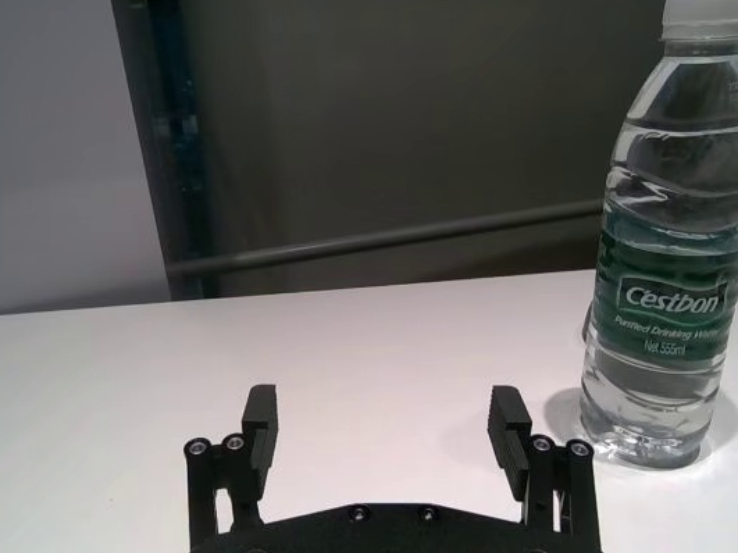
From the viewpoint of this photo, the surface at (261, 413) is 15.7 centimetres away.
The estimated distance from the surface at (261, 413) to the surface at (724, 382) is 32.5 centimetres.
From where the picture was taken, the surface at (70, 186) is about 46.1 centimetres away.
